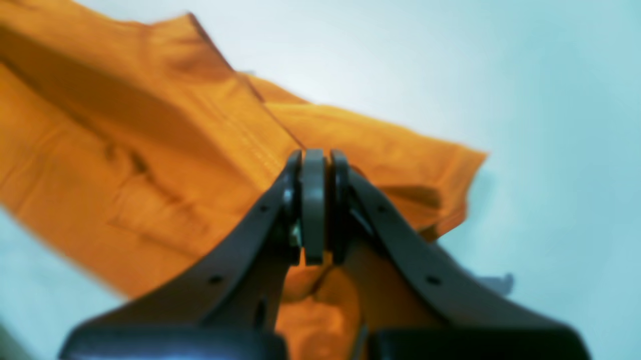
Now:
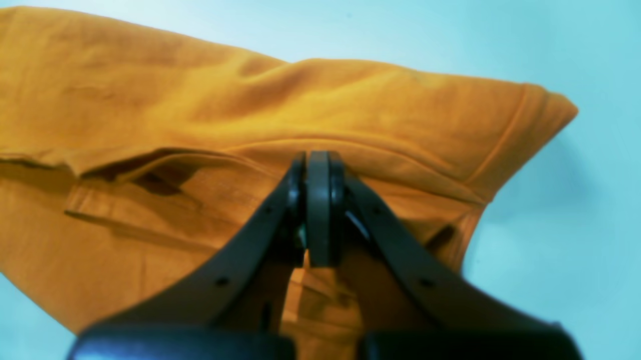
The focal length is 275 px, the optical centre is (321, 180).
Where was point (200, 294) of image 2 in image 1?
on the gripper
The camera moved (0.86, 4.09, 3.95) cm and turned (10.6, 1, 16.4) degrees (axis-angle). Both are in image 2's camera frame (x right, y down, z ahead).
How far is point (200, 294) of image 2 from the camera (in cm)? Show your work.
Same point in image 1: it moves with the camera, so can't triangulate
Estimated depth ~ 5.4 cm
